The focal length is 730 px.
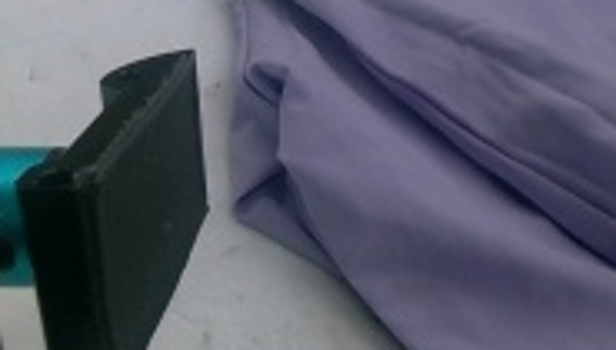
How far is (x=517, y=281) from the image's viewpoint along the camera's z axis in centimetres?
16.5

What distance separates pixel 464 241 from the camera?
165 mm

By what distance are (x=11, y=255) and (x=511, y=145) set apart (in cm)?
14.1

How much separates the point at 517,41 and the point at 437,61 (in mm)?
24

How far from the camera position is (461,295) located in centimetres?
16.4

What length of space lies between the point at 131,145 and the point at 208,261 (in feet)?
0.296

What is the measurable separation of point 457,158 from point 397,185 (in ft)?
0.107

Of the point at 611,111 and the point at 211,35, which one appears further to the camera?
the point at 211,35

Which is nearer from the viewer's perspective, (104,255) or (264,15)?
(104,255)

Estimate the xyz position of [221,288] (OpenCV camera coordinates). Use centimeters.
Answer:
(-1.9, 2.4, 16.5)

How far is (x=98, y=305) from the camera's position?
7.7cm

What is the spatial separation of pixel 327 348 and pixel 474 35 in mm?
100

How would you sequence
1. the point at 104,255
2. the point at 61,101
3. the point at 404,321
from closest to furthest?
the point at 104,255, the point at 404,321, the point at 61,101

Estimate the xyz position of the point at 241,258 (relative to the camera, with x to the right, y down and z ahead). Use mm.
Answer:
(-15, 19, 171)

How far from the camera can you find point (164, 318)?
0.519 ft

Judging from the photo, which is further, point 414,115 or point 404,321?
point 414,115

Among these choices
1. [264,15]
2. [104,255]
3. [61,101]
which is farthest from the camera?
[264,15]

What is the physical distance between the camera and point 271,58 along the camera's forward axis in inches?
7.51

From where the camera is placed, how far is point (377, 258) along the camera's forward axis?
0.538ft

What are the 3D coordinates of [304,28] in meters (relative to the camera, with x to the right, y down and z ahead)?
(-0.001, -0.043, 0.210)

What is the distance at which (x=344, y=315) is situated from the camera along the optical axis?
0.167 meters

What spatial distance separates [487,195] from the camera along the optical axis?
187mm

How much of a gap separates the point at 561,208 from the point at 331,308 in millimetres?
65
